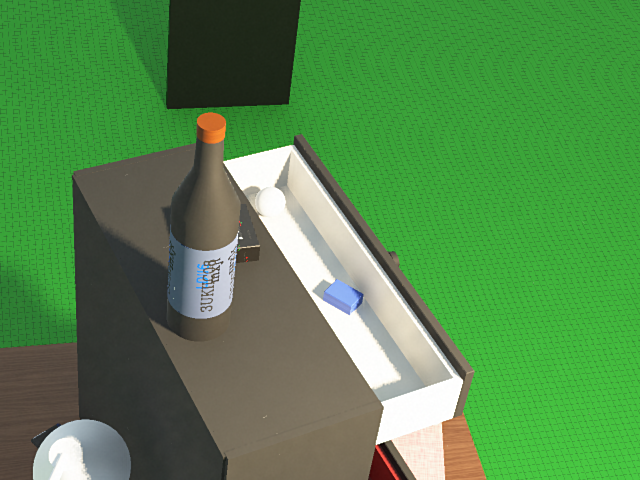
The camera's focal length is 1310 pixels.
How far does the block at <343, 297> lie from the point of view of this shot?
Approx. 1.73m
Please determine how far apart the ball at <270, 202> and the bottle at <203, 240> are.
Approx. 0.40m
Length of the straight line joining the spot at <274, 440> and the block at <343, 297>?
Approx. 0.32m
How far away from the viewer does the ball at <270, 202> sit?
Approx. 1.82m
depth from camera for the bottle at <203, 240>
Approx. 1.43m
